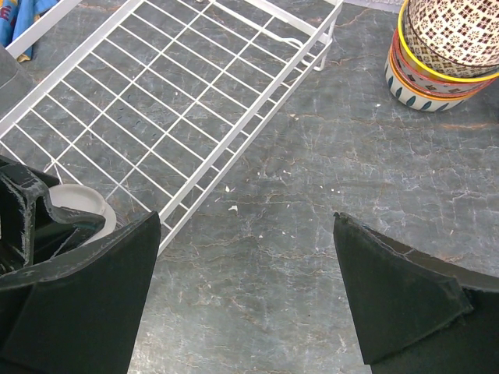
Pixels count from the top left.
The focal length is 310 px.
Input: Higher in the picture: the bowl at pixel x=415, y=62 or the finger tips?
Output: the bowl at pixel x=415, y=62
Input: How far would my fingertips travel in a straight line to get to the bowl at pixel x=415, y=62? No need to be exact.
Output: 27 cm
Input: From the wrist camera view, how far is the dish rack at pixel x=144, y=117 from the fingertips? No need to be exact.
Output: 31 cm
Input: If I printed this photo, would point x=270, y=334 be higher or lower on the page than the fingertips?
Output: lower
